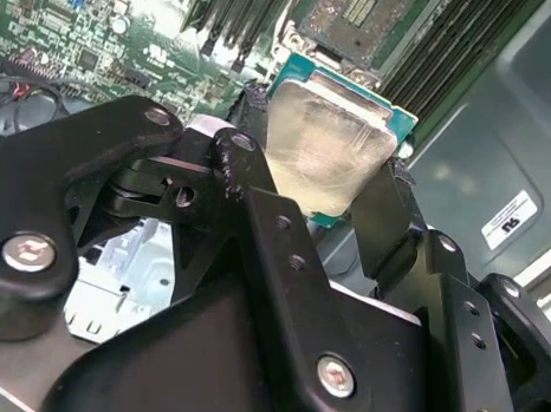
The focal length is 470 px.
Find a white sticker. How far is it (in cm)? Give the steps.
Position in the image: (520, 208)
Endpoints: (486, 241), (531, 199)
Span in pixels = √((531 - 486)² + (241 - 199)²) = 62 px
Actual span ≈ 3.0 cm
Depth = focal length × actual span / span in pixels = 470 × 3.0 / 62 = 22.7 cm
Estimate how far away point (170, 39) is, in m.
0.290
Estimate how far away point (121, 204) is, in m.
0.099
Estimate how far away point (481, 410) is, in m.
0.069
